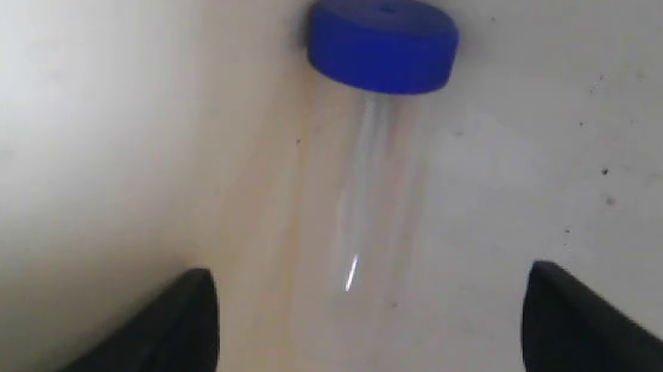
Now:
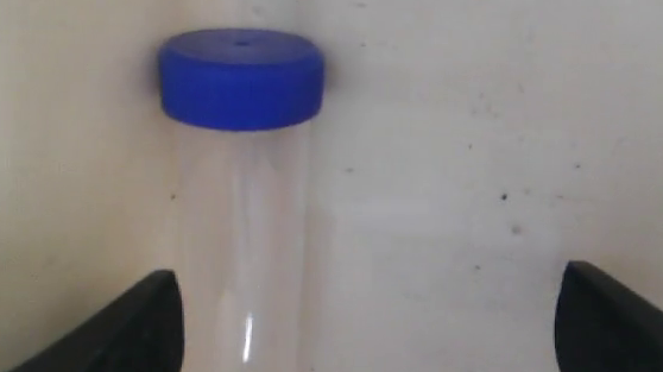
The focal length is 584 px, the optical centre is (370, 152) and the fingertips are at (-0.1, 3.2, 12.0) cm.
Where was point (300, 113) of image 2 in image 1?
[432, 82]
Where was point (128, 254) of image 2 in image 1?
[255, 189]
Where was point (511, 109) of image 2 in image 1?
[627, 94]
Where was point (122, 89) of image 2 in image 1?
[277, 40]
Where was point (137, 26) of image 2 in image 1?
out of view
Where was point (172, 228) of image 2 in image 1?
[294, 170]
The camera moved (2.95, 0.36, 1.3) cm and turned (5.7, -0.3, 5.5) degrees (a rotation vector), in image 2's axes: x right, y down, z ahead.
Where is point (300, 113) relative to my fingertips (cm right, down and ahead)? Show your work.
Match in image 1: (432, 82)
Lens distortion: small
Without the rotation = (432, 82) rotated by (-5.7, 0.3, -5.5) degrees = (430, 135)
Disparity in x = 430 - 300 = 130 px
Pixels from centre = 430 - 370 = 60 px
Depth = (focal length * move right - pixels from centre * move ahead) / disparity = (584 * 2.95 - 60 * 1.3) / 130 = (1722.8 - 78) / 130 = 1644.8 / 130 = 12.7 cm
Right of the camera = (x - centre x) * depth / focal length = (300 - 370) * 12.7 / 584 = -1.5 cm
Down from the camera = (y - centre y) * depth / focal length = (113 - 152) * 12.7 / 584 = -0.8 cm
From the fingertips = (right, down, depth) - fingertips = (-1.5, -0.8, 12.7) - (-0.1, 3.2, 12.0) = (-1.4, -4.0, 0.7) cm
Would closing now pinch that exact spot? no
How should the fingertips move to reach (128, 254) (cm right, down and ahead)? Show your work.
Match in image 1: (255, 189)
Lens distortion: small
Without the rotation = (255, 189) rotated by (-5.7, 0.3, -5.5) degrees = (264, 259)
Disparity in x = 264 - 128 = 136 px
Pixels from centre = 264 - 370 = -106 px
Depth = (focal length * move right - pixels from centre * move ahead) / disparity = (584 * 2.95 - (-106) * 1.3) / 136 = (1722.8 - (-137.8)) / 136 = 1860.6 / 136 = 13.7 cm
Right of the camera = (x - centre x) * depth / focal length = (128 - 370) * 13.7 / 584 = -5.7 cm
Down from the camera = (y - centre y) * depth / focal length = (254 - 152) * 13.7 / 584 = 2.4 cm
From the fingertips = (right, down, depth) - fingertips = (-5.7, 2.4, 13.7) - (-0.1, 3.2, 12.0) = (-5.6, -0.8, 1.7) cm
Would closing now pinch that exact spot? no
